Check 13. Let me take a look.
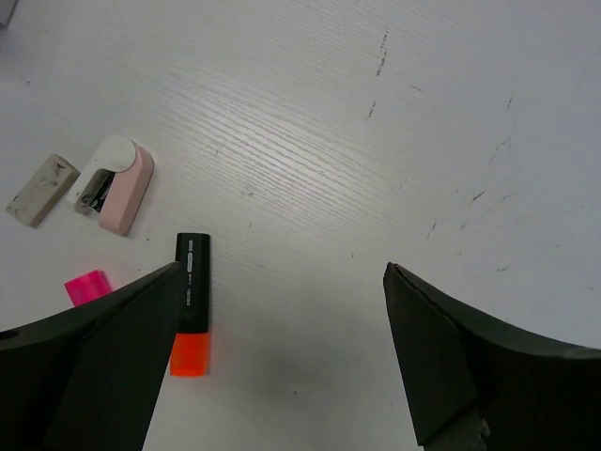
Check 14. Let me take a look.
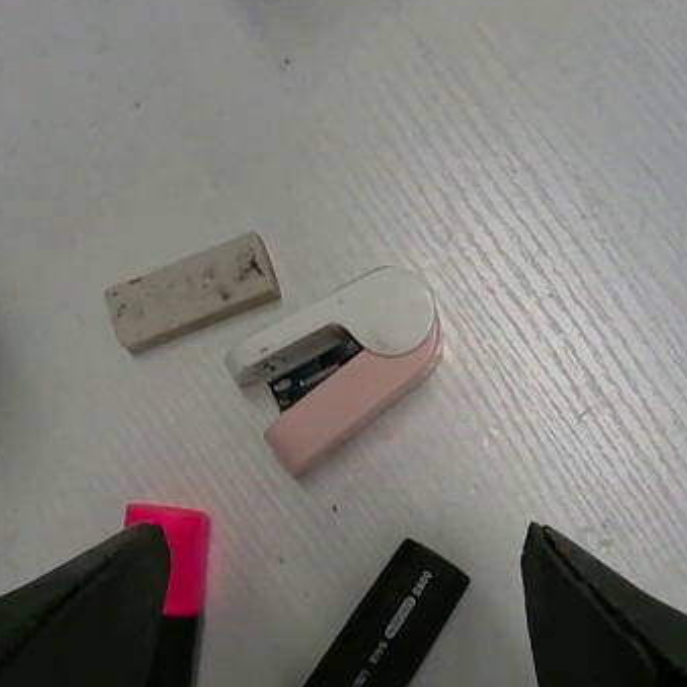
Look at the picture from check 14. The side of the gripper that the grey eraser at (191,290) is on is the left.
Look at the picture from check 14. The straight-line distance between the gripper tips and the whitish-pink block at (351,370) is 9.3cm.
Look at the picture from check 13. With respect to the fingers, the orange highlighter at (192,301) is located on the left.
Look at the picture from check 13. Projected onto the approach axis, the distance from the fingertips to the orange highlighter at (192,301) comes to 4.7cm.
